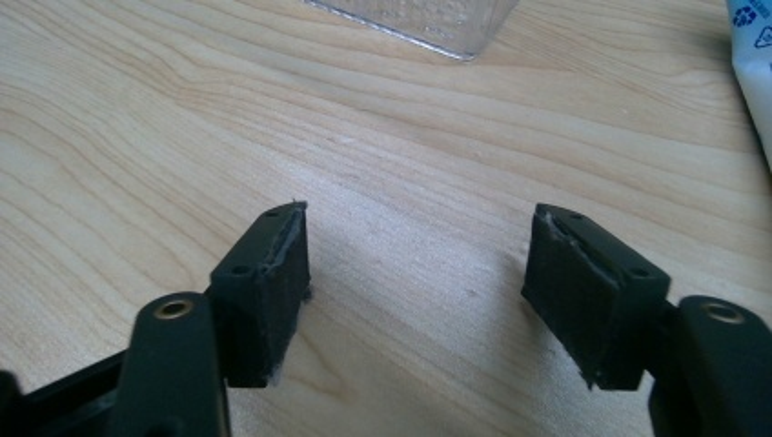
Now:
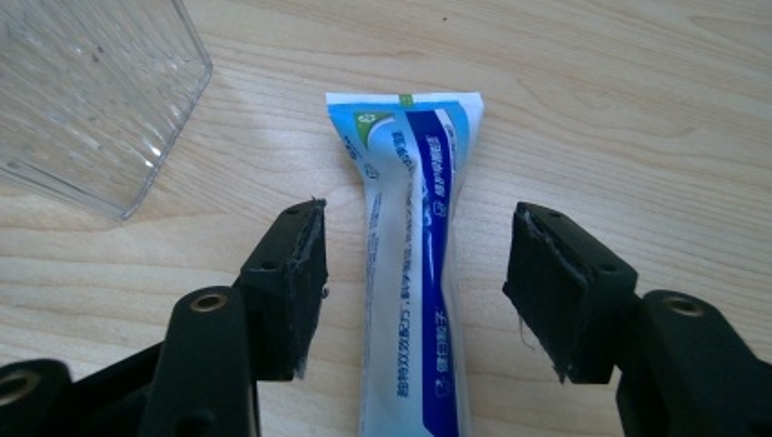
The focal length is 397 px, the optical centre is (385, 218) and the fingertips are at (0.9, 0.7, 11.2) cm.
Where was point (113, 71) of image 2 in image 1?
out of view
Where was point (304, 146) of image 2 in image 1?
[648, 34]
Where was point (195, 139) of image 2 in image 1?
[531, 13]
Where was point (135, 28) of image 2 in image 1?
out of view
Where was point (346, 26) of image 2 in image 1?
out of view
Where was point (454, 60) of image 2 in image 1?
out of view
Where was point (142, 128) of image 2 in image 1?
out of view
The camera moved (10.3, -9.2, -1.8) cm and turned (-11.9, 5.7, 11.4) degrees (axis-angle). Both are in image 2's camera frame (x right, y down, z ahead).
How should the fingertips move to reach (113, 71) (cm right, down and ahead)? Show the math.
Match in image 1: out of view, so can't triangulate
Depth by eye ≈ 12.2 cm
Right of the camera = (x - centre x) · depth / focal length = (113 - 385) · 12.2 / 397 = -8.4 cm
Down from the camera = (y - centre y) · depth / focal length = (71 - 218) · 12.2 / 397 = -4.5 cm
From the fingertips = (right, down, depth) - fingertips = (-8.4, -4.5, 12.2) - (0.9, 0.7, 11.2) = (-9.3, -5.2, 1.0) cm
Between the fingers? no
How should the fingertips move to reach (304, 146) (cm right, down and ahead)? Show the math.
Match in image 1: (648, 34)
Lens distortion: small
Corrected for the turn = (648, 34) rotated by (11.9, -5.7, -11.4) degrees = (574, -115)
Disparity in x = 574 - 304 = 270 px
Pixels from centre = 574 - 385 = 189 px
Depth = (focal length · move right - pixels from centre · move ahead) / disparity = (397 · 10.3 - 189 · (-1.8)) / 270 = (4089.1 - (-340.2)) / 270 = 4429.3 / 270 = 16.4 cm
Right of the camera = (x - centre x) · depth / focal length = (304 - 385) · 16.4 / 397 = -3.3 cm
Down from the camera = (y - centre y) · depth / focal length = (146 - 218) · 16.4 / 397 = -3.0 cm
From the fingertips = (right, down, depth) - fingertips = (-3.3, -3.0, 16.4) - (0.9, 0.7, 11.2) = (-4.2, -3.7, 5.2) cm
Between the fingers? no
